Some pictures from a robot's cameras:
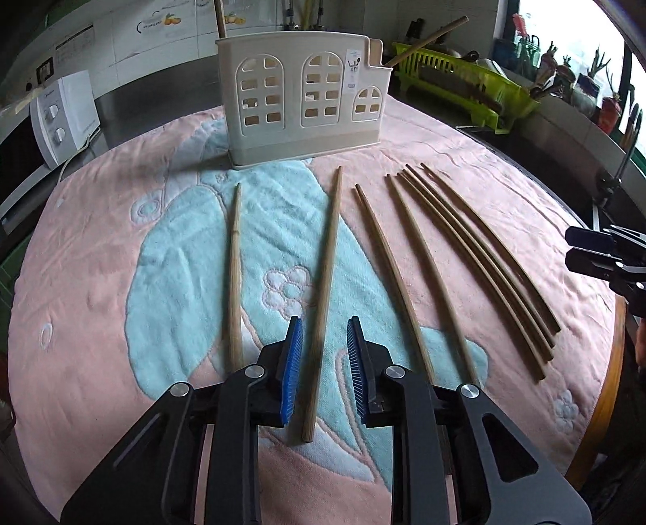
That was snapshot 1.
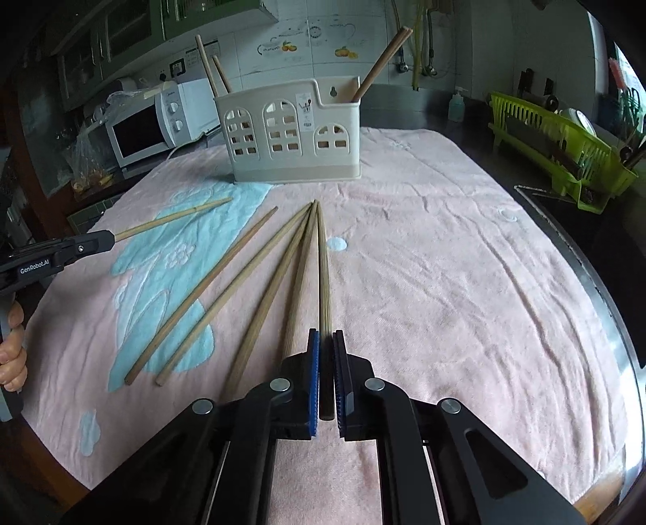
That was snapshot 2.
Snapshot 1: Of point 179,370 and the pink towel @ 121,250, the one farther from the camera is the pink towel @ 121,250.
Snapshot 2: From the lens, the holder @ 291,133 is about 28.0 cm away.
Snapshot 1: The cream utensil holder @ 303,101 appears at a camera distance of 21.1 cm.
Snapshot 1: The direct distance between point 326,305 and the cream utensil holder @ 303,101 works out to 19.6 cm.
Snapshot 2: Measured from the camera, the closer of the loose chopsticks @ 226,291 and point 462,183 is the loose chopsticks @ 226,291.
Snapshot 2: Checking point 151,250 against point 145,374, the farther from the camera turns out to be point 151,250.
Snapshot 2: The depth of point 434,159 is 37.4 cm.
